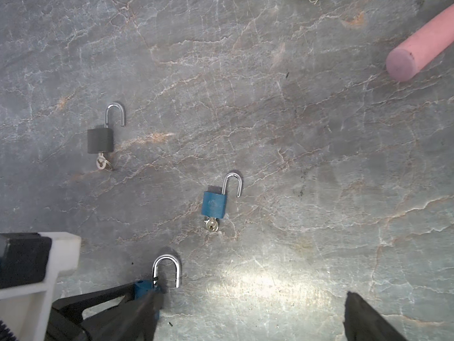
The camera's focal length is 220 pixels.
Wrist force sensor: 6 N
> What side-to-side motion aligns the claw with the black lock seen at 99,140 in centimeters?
18.7 cm to the left
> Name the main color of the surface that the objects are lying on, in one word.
Gray
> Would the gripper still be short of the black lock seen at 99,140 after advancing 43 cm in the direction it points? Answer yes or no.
No
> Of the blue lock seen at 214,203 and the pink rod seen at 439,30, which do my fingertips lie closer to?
The blue lock
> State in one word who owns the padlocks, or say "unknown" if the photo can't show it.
Unknown
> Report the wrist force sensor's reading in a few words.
6 N of force
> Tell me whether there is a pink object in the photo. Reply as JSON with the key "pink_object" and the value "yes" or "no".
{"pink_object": "yes"}
